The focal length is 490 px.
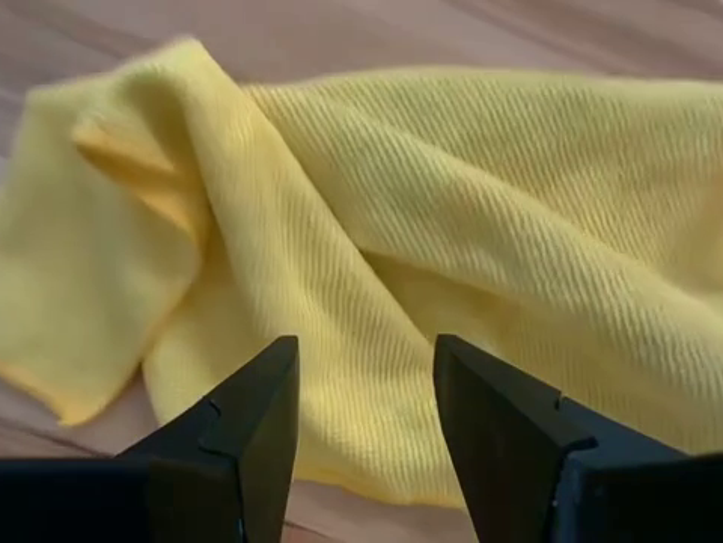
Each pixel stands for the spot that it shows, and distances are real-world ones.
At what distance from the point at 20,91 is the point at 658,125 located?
8.05 inches

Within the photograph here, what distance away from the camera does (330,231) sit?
0.14 meters

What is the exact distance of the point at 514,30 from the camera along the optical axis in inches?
6.34

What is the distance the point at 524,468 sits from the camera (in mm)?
69

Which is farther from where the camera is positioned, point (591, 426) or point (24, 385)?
point (24, 385)

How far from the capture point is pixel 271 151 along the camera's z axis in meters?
0.13

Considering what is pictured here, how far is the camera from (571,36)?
0.16m

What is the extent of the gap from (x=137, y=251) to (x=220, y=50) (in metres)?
0.07

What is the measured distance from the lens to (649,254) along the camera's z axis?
6.58 inches

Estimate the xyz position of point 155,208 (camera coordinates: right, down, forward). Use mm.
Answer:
(-57, -17, 132)

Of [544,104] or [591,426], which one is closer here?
[591,426]

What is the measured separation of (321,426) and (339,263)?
0.05 meters

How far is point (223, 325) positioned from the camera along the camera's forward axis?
6.04 inches

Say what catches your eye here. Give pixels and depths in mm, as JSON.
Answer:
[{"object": "loose yellow towel", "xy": [439, 227], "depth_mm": 143}]

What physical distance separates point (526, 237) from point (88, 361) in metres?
0.14

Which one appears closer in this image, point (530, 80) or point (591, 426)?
point (591, 426)

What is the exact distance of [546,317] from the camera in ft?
0.49

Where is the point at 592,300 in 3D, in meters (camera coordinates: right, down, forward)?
(0.065, 0.008, 0.143)
